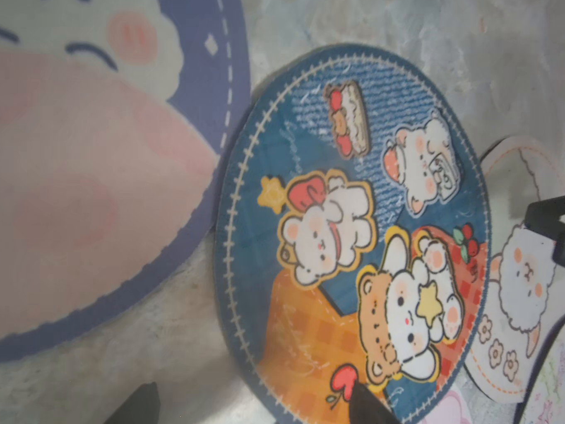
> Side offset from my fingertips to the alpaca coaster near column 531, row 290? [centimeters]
Right by 20.4 cm
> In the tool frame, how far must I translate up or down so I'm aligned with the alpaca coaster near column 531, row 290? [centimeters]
Down by 4.3 cm
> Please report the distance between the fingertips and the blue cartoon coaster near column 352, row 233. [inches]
3.0 in
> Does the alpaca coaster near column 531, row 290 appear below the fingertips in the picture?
No
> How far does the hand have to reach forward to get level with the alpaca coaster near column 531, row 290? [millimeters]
103 mm
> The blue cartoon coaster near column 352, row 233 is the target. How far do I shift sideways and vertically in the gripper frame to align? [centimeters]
Right by 4.5 cm / up by 2.7 cm
